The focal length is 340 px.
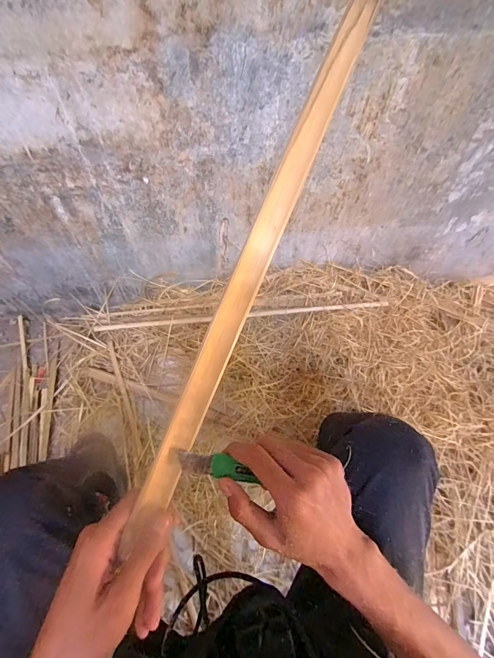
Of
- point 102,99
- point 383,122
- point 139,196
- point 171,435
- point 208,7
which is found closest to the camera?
point 171,435

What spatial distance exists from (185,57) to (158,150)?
19.1cm

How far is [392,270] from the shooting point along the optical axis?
1088 mm

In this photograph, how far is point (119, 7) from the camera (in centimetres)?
50.6

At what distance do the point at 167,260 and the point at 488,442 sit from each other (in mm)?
981

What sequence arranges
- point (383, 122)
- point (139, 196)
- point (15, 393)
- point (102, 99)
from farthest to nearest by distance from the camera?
point (15, 393) > point (139, 196) > point (383, 122) > point (102, 99)

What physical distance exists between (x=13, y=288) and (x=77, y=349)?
0.284 m

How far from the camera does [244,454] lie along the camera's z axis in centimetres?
32.3

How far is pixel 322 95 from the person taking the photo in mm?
302

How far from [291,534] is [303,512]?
0.025m

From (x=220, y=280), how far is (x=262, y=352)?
269 mm

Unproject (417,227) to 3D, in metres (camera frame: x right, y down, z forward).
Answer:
(0.498, -0.303, 0.994)

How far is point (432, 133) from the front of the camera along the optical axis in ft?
2.473

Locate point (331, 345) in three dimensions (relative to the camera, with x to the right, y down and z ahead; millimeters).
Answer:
(249, 45, 1028)

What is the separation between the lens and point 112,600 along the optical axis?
0.275 meters

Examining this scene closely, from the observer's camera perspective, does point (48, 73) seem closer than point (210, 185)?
Yes

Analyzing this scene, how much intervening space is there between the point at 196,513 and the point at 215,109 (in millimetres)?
933

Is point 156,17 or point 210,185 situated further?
point 210,185

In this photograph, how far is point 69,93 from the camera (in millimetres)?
599

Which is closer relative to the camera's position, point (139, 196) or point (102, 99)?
point (102, 99)

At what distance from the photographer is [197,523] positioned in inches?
33.69

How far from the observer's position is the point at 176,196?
32.28 inches

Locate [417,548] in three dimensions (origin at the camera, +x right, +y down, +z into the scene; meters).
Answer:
(0.203, 0.262, 0.435)
